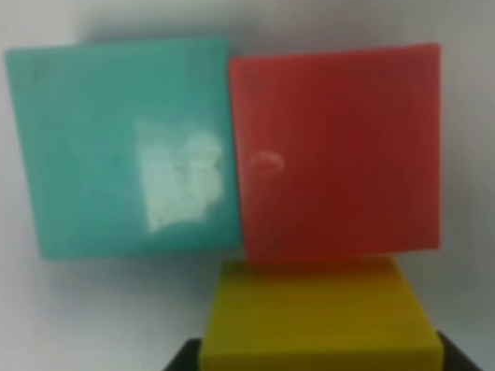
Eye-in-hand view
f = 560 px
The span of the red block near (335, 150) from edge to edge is 38 mm.
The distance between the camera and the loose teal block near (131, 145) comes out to 109 mm.
